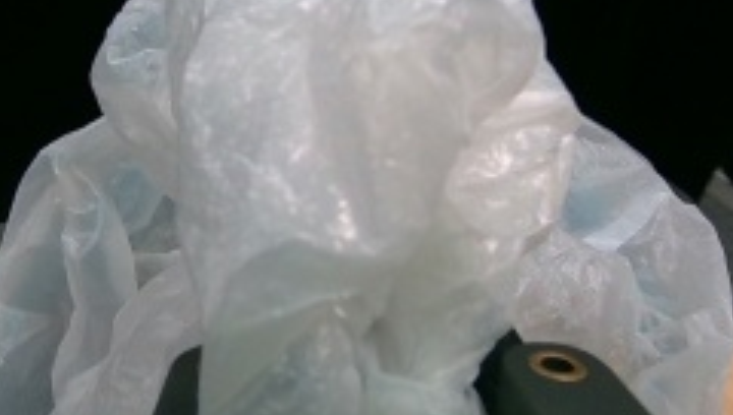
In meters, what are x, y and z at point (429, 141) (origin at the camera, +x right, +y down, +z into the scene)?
(0.007, -0.007, 0.075)

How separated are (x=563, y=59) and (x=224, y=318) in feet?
5.30

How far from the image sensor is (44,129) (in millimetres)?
1186

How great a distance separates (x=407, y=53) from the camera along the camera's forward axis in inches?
2.98

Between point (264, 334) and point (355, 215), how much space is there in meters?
0.02

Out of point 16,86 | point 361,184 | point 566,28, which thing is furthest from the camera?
point 566,28

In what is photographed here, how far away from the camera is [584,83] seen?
164.1 centimetres

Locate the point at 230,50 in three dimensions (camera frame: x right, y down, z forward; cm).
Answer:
(-1.6, -1.8, 7.6)

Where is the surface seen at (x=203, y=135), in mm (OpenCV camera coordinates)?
(-18, -8, 73)

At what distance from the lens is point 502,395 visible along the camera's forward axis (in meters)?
0.08

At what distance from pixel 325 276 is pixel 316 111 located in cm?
1.8

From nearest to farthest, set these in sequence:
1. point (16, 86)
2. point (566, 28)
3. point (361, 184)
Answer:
point (361, 184) < point (16, 86) < point (566, 28)

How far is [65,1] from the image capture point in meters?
1.07

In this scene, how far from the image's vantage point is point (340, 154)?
0.07m

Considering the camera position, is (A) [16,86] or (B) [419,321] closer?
(B) [419,321]

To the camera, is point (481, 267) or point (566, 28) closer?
point (481, 267)

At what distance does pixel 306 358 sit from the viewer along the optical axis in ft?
0.23

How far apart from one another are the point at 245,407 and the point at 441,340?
24mm

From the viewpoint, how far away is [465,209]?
0.08 meters

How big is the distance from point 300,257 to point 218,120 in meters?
0.02

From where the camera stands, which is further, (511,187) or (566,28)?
(566,28)

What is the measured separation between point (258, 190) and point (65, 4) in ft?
3.85

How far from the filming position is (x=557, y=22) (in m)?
1.52
